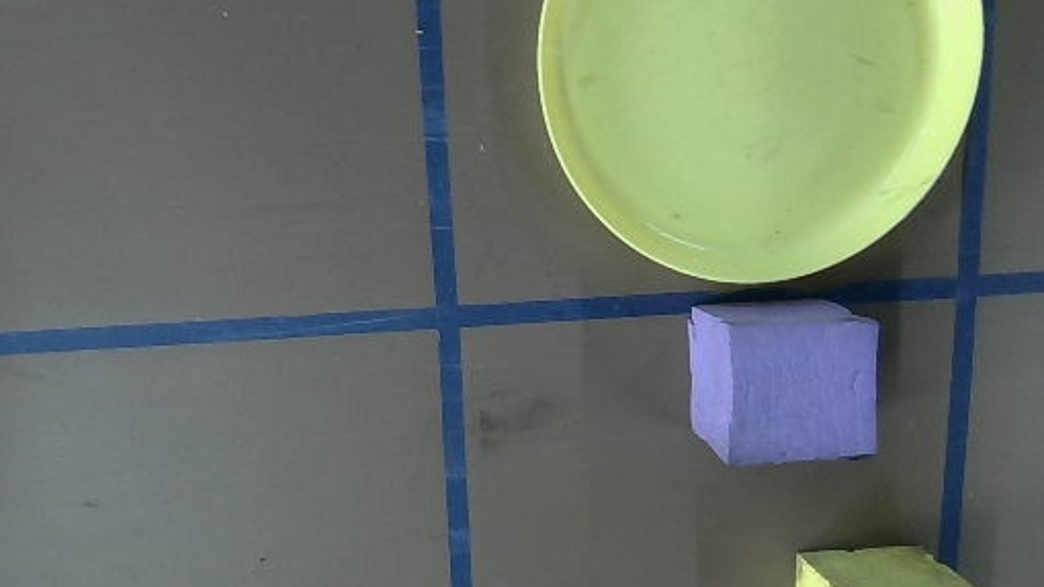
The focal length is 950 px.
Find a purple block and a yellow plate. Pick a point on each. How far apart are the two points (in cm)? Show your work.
Purple block: pixel (785, 373), depth: about 37.9 cm
Yellow plate: pixel (758, 68), depth: about 40.5 cm
Offset in the image plane: about 13.1 cm
Depth offset = 40.5 - 37.9 = 2.6 cm
Straight-line distance = sqrt(offset in the image plane^2 + depth offset^2) = sqrt(13.1^2 + 2.6^2) = 13.4 cm
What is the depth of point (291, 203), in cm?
40.9
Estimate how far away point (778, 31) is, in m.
0.402
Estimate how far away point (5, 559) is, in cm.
44.0
